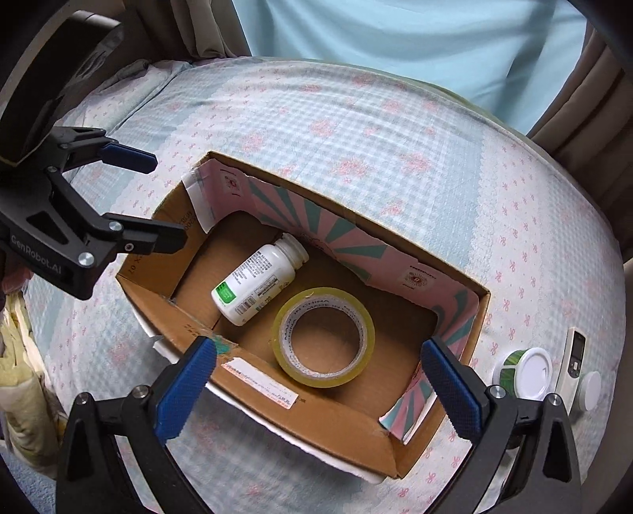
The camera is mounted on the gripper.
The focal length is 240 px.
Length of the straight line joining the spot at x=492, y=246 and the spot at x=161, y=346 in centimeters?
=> 41.0 cm
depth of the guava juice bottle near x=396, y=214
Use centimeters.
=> no guava juice bottle in this image
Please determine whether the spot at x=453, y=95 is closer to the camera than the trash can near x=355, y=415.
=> not in frame
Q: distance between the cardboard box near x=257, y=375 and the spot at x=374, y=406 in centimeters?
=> 12.8 cm
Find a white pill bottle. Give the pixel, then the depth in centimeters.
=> x=257, y=284, 23.2 cm
